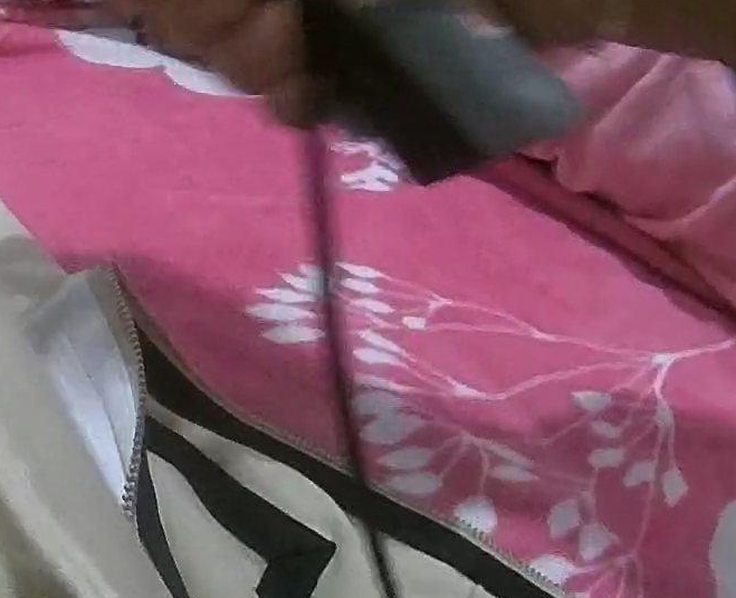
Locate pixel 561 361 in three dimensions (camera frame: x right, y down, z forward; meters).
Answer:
(0.085, 0.025, 0.361)

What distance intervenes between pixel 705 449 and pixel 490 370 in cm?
10.4

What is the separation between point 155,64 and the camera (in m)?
0.53

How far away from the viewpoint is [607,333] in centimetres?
39.0

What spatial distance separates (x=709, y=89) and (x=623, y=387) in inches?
6.38

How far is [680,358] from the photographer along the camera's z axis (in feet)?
1.29

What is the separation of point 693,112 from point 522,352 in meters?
0.16

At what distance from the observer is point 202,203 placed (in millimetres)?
390

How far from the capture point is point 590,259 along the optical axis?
44.7cm

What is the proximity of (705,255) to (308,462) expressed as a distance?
281 mm

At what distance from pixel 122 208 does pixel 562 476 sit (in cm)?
22.0

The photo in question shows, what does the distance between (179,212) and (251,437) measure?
0.478 feet

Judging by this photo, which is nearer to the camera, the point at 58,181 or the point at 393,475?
the point at 393,475

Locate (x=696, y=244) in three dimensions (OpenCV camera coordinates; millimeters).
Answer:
(182, -35, 437)

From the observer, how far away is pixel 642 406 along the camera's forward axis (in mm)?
350

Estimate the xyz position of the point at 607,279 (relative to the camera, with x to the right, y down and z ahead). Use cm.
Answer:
(12.7, -1.3, 43.4)

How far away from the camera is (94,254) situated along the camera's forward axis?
0.33 m

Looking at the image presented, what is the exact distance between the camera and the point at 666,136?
1.363 ft

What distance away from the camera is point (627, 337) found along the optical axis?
15.46 inches
